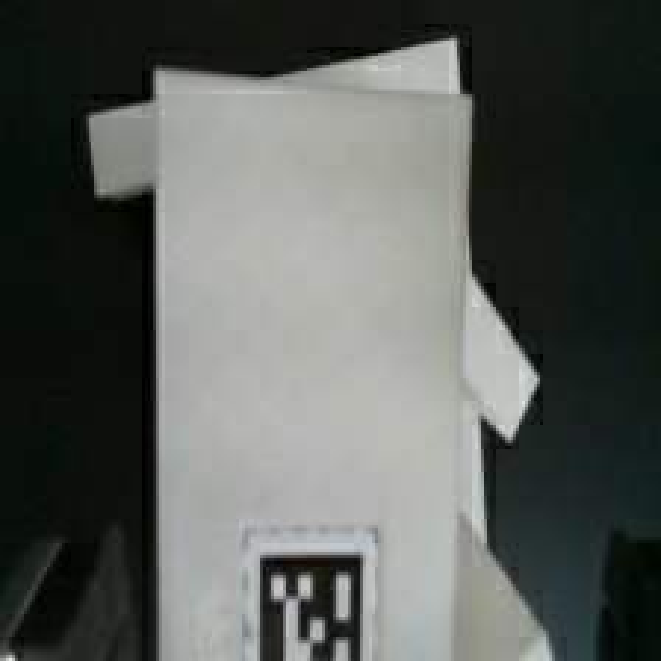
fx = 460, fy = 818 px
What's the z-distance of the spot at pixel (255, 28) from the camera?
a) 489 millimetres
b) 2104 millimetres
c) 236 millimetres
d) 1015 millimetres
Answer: c
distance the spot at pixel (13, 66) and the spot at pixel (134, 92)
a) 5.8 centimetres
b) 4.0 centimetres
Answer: a
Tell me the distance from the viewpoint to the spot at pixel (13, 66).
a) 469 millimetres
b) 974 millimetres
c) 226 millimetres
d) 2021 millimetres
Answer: c
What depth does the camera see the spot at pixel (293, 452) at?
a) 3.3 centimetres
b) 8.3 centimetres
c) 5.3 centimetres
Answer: b
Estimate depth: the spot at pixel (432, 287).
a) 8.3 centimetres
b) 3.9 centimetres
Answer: a
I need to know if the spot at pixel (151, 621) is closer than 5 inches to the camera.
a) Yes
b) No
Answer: b
